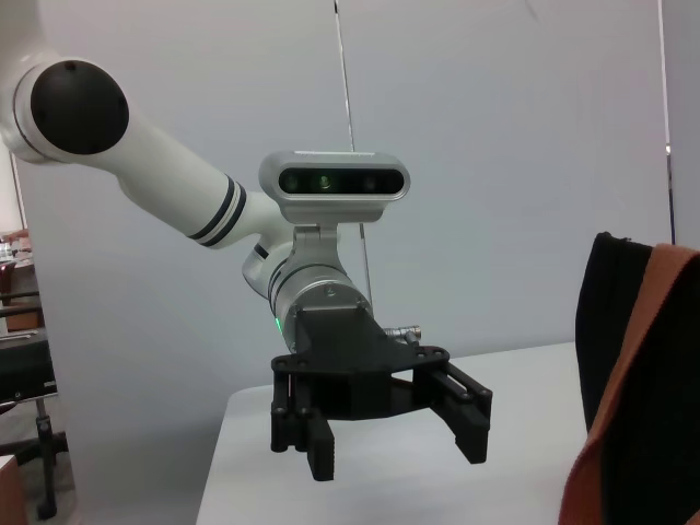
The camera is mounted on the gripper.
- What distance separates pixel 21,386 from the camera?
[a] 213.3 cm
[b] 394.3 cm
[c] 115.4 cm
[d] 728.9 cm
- a
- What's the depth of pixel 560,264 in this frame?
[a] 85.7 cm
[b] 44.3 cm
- a
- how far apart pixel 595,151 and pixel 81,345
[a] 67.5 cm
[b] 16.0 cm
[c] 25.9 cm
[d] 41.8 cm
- a
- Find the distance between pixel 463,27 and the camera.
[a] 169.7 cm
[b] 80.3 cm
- b
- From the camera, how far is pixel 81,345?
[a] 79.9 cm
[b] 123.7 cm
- a
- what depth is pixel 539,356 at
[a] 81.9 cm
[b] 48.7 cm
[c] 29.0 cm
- a
